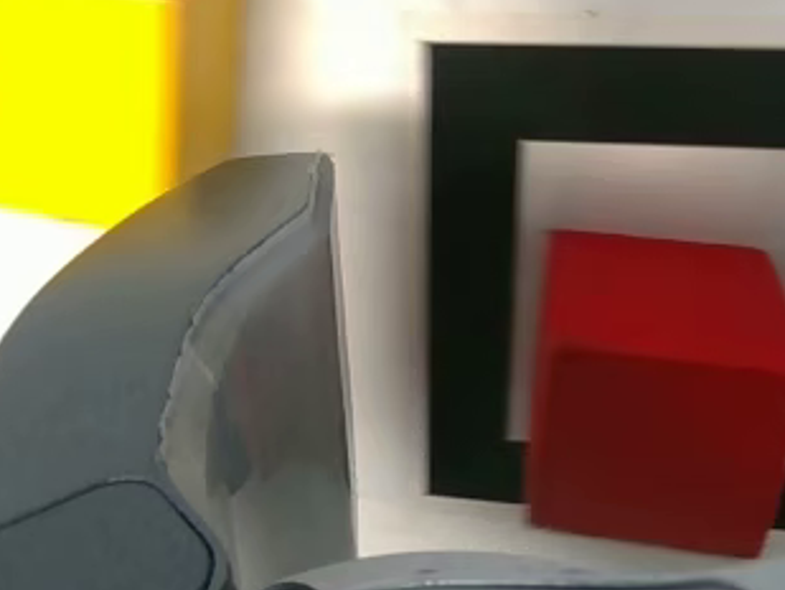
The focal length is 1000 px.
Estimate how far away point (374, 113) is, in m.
0.186
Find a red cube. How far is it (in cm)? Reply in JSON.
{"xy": [669, 392], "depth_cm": 15.8}
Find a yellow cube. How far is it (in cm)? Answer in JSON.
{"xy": [87, 31], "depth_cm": 14.6}
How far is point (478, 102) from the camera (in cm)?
18.1
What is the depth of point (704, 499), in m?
0.166
